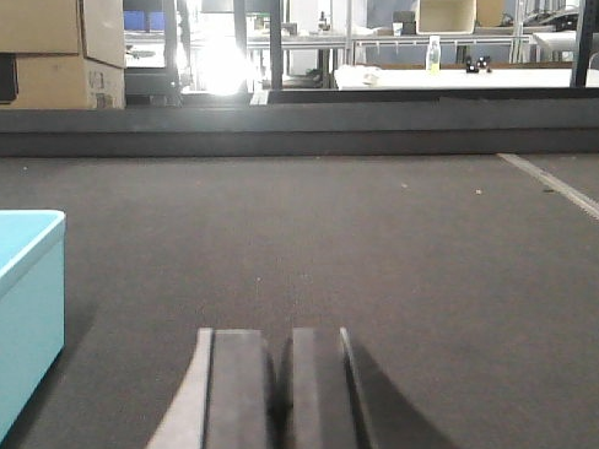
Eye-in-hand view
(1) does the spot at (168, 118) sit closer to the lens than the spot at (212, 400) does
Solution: Nope.
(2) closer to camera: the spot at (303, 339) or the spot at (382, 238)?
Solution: The spot at (303, 339).
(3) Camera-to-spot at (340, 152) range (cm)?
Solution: ~98.8 cm.
